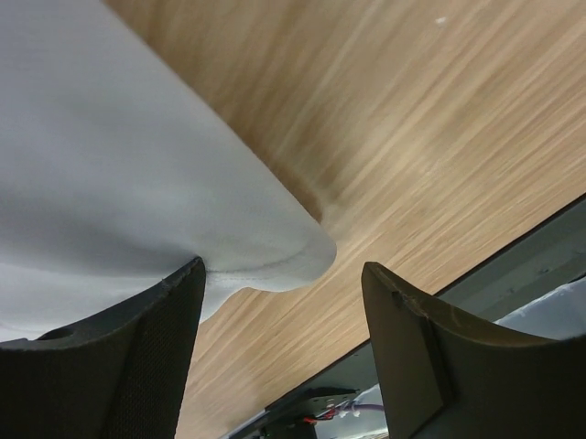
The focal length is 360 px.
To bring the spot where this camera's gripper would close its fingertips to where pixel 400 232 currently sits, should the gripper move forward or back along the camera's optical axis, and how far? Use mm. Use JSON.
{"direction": "forward", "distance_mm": 20}

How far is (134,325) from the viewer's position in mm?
80

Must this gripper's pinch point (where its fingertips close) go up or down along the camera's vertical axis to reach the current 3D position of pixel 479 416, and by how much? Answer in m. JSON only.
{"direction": "down", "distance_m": 0.017}

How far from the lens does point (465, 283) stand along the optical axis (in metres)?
0.237

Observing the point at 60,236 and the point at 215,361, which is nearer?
the point at 60,236

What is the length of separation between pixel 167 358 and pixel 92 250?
56 mm

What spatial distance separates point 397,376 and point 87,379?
79mm

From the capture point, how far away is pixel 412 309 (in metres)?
0.091

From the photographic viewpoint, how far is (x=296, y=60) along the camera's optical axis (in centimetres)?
9.1

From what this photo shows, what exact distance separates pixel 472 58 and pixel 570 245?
0.182 metres

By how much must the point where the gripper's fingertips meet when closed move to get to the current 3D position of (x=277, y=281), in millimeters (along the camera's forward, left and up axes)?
(21, 4, -10)

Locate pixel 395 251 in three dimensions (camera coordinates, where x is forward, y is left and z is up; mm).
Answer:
(182, -51, -15)

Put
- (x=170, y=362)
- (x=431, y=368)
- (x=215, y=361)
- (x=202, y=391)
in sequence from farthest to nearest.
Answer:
(x=202, y=391)
(x=215, y=361)
(x=170, y=362)
(x=431, y=368)

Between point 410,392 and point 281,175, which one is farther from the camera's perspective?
point 281,175

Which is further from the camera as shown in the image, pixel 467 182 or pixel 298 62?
pixel 467 182

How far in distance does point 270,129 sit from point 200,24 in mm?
34

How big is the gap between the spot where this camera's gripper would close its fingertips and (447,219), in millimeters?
81

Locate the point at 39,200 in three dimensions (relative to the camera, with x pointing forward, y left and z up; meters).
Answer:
(0.109, 0.078, 0.006)

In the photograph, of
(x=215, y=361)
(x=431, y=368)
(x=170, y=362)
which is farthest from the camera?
(x=215, y=361)

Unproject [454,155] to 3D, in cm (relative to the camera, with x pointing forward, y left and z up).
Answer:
(13.4, -6.0, 2.5)

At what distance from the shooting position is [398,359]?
0.332 feet

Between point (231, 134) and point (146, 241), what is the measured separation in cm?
5.6

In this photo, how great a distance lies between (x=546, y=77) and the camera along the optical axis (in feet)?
0.377

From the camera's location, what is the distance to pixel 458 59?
102mm

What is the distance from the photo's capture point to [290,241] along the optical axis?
151mm

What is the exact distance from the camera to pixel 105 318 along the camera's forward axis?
0.084 metres

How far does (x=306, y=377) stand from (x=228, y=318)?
169 millimetres
